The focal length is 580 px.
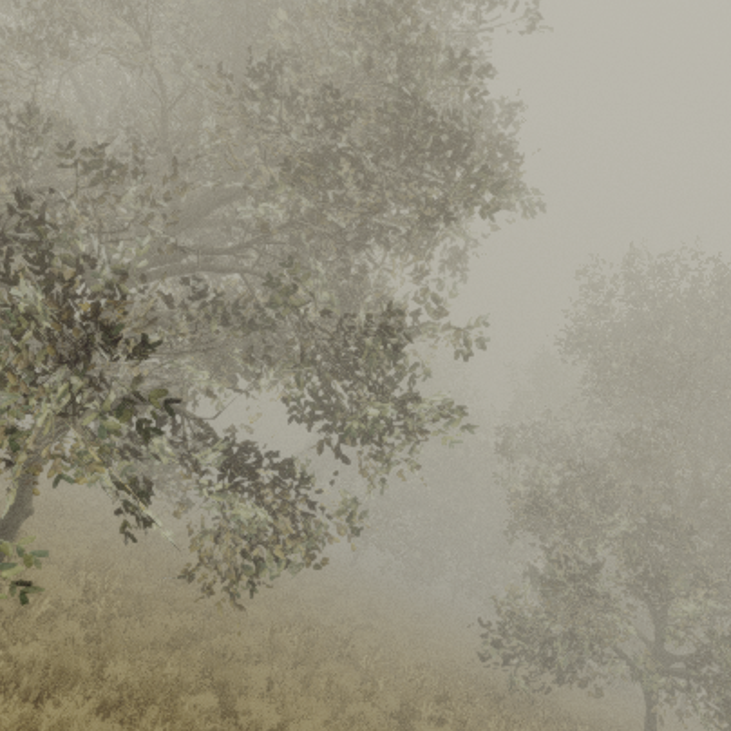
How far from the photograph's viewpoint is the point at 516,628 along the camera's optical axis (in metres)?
17.1

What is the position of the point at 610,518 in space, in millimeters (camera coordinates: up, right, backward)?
(-4147, 6907, -16867)

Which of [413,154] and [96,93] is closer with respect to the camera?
[413,154]

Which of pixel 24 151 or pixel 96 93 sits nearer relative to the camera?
pixel 24 151

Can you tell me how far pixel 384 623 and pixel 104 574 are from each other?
453 inches

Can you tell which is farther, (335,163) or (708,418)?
(708,418)

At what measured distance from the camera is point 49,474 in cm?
560

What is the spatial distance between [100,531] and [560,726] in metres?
13.4

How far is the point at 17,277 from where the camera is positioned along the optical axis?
6106mm

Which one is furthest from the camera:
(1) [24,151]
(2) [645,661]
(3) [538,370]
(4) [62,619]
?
(3) [538,370]

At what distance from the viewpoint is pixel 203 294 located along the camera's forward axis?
8.10 metres

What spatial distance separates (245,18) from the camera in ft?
38.3

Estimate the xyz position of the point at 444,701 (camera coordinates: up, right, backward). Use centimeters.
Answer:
(-678, 164, -1288)

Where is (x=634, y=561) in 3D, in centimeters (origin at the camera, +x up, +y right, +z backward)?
(-490, 692, -1556)

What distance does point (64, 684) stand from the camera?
7.25 m

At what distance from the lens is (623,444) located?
1684 centimetres

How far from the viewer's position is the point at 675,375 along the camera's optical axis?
56.9 feet

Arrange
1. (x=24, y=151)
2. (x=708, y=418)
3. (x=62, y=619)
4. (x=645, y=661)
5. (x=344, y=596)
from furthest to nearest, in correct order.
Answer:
(x=344, y=596)
(x=708, y=418)
(x=645, y=661)
(x=62, y=619)
(x=24, y=151)

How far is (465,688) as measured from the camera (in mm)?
14318

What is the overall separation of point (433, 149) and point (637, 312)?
14466mm

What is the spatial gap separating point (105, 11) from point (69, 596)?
34.7 feet

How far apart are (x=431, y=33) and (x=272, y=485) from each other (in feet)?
23.4
